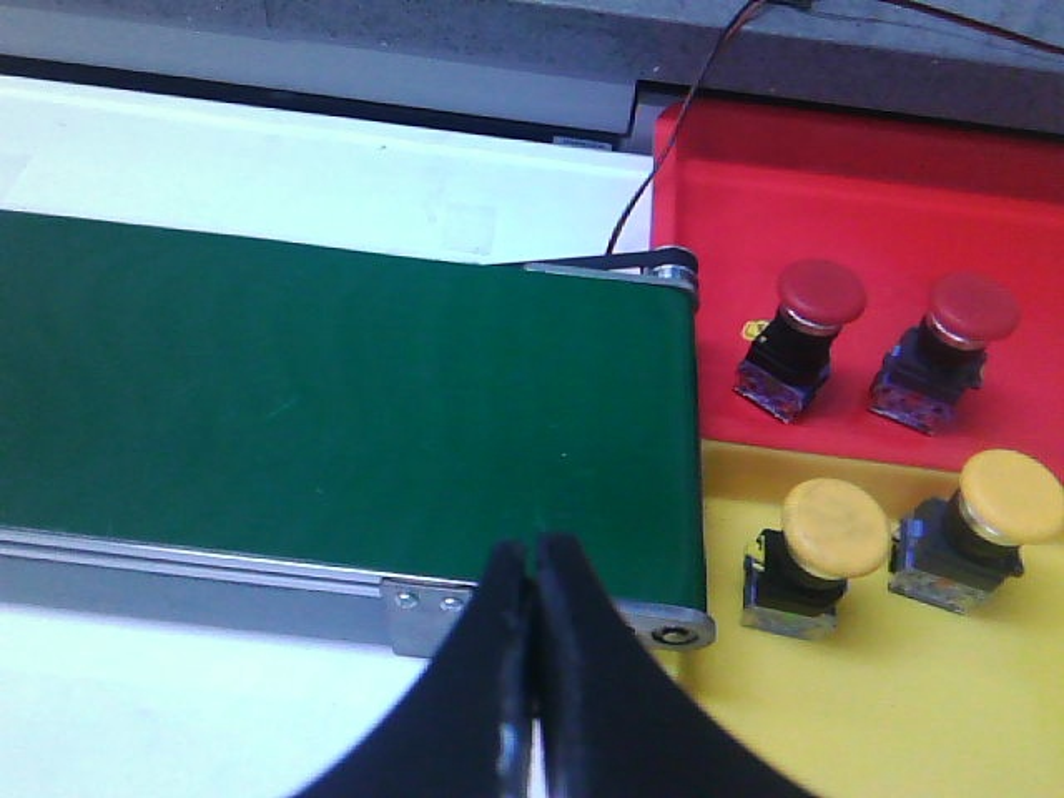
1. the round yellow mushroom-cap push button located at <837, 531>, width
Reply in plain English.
The true width of the round yellow mushroom-cap push button located at <837, 531> is 3.7 cm.
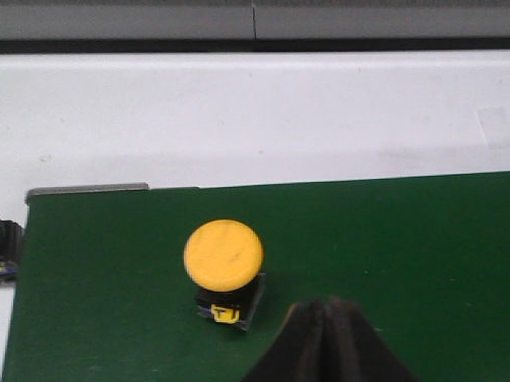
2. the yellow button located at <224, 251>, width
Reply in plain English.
The true width of the yellow button located at <224, 251> is 3.9 cm.
